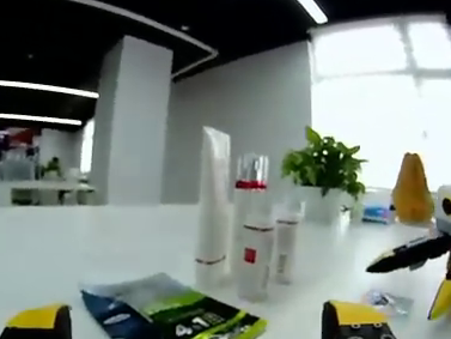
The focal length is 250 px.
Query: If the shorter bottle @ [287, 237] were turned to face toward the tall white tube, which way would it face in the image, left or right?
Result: left
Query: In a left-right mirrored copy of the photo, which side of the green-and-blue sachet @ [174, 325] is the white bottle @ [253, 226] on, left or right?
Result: left
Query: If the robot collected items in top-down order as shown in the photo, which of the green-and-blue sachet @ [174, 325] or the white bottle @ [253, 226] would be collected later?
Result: the green-and-blue sachet
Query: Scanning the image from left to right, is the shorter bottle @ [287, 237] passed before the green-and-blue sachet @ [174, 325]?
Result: no
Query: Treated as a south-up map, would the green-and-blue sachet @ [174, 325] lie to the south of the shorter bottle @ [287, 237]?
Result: no
